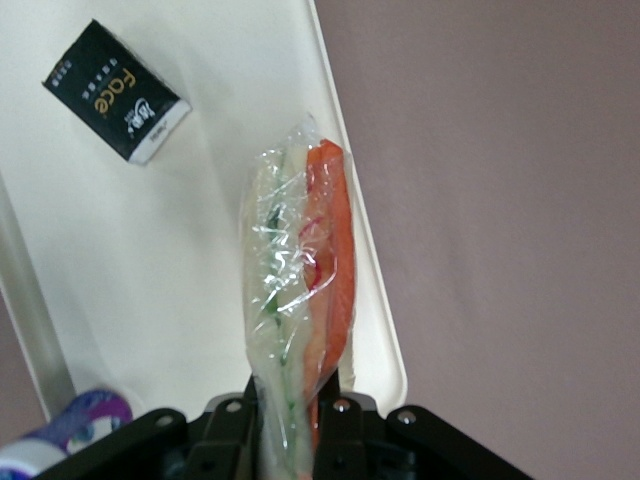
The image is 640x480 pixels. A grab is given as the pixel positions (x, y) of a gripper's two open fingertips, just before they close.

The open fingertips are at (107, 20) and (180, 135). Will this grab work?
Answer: Yes

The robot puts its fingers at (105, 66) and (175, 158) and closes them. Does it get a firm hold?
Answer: No

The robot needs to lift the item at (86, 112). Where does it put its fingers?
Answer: [[90, 140], [161, 54]]

